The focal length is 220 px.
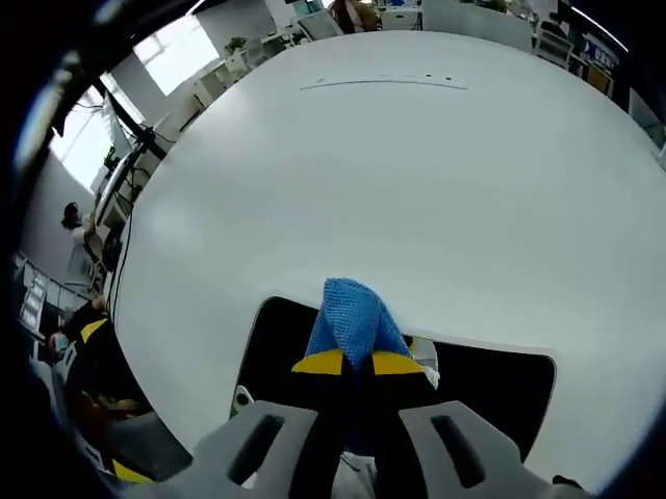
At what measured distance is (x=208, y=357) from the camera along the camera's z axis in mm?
163

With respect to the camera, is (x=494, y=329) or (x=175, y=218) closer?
(x=494, y=329)

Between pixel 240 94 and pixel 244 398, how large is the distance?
722mm

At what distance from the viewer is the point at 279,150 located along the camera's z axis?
256 mm

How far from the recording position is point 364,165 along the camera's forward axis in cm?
20.5

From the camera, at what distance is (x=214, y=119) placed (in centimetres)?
43.0

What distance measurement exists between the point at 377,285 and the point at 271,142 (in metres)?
0.25

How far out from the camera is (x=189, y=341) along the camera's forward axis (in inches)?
6.88

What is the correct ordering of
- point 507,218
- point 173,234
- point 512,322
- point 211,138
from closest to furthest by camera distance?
point 512,322
point 507,218
point 173,234
point 211,138

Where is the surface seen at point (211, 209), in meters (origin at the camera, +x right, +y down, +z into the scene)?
(-0.174, -0.058, 0.245)

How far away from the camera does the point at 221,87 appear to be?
2.93 m

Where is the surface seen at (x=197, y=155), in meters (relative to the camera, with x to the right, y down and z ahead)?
(-0.308, -0.206, 0.348)

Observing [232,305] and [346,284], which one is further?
[232,305]

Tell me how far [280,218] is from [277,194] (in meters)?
0.03

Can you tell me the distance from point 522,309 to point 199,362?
287 millimetres

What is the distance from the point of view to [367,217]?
0.588 ft

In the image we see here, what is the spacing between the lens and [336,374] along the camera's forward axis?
78 millimetres
